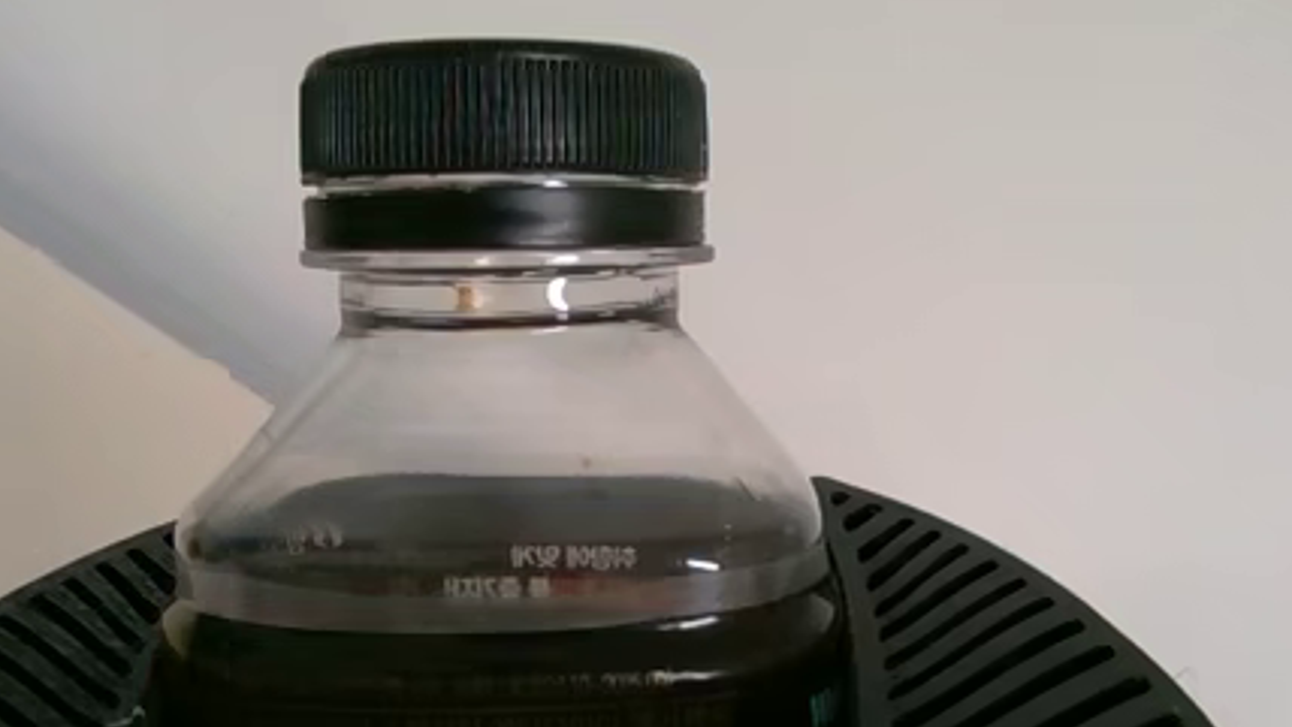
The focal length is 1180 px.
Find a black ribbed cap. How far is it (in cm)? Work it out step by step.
Location: (390, 110)
Edges: (504, 40), (504, 170)
Span in the image = 170 - 40 = 130 px
Physical span ≈ 1.0 cm
Depth = focal length × physical span / span in the image = 1180 × 1.0 / 130 = 9.1 cm
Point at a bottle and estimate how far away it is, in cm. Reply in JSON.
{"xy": [499, 668], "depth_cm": 8.7}
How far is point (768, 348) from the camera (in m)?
0.685
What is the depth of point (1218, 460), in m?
0.701
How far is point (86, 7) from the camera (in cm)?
52.0
